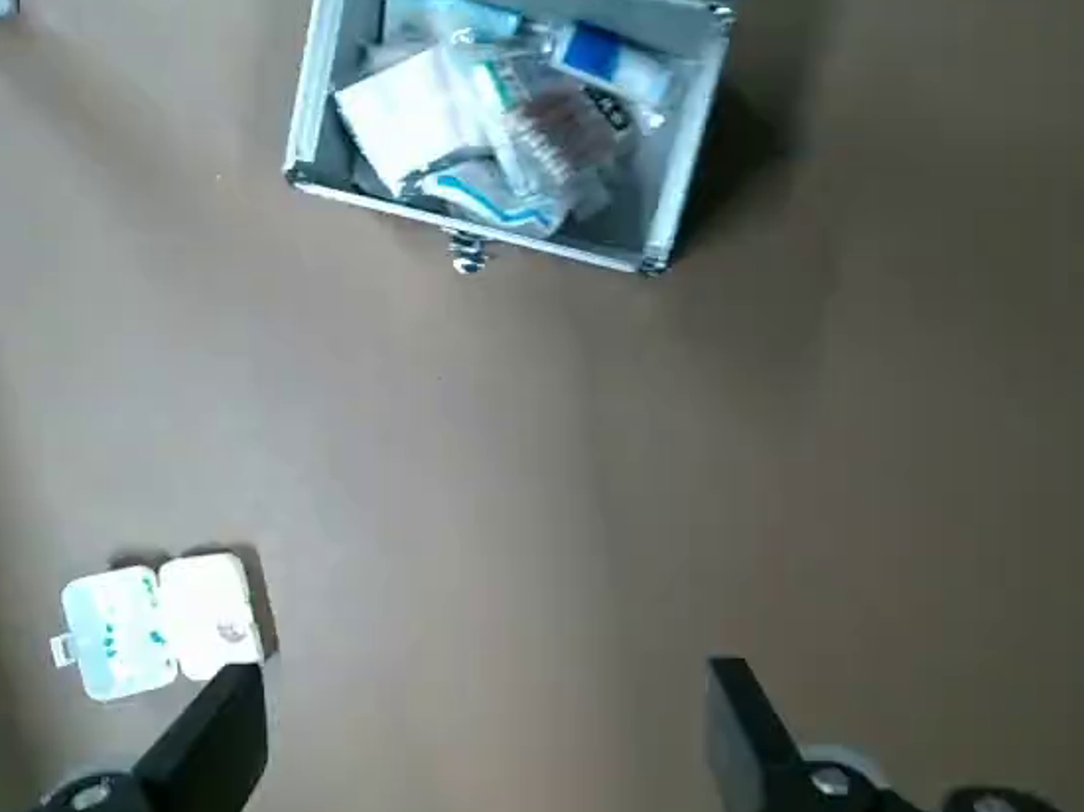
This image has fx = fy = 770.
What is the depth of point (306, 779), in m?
0.687
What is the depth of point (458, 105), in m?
0.517
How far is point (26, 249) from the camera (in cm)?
64.6
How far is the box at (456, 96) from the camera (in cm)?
47.8
